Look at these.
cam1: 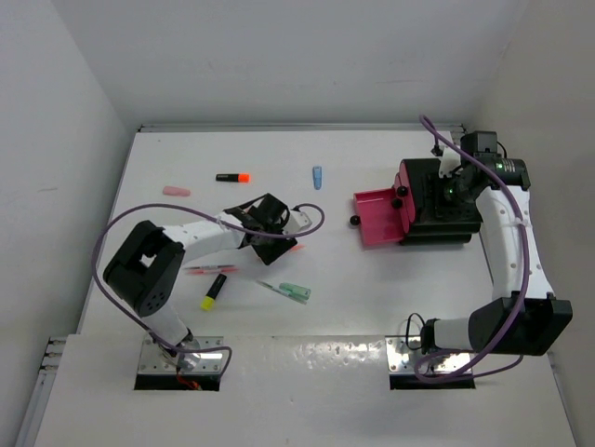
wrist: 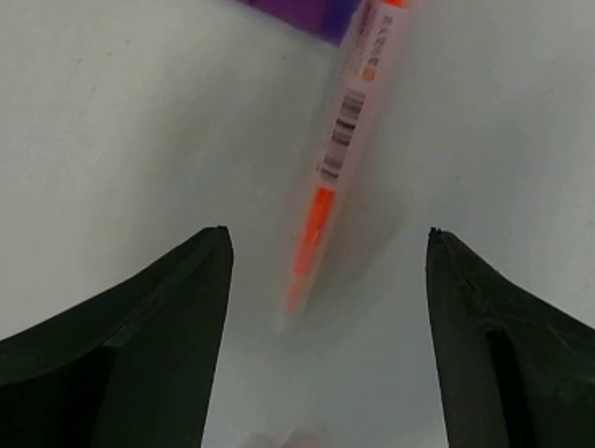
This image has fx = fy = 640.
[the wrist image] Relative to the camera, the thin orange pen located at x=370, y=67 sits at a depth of 14.8 centimetres.
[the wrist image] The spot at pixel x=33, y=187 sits 18.6 centimetres from the camera.
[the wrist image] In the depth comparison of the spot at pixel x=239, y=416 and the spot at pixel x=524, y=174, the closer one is the spot at pixel x=524, y=174.
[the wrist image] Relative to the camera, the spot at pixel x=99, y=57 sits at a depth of 16.1 centimetres.
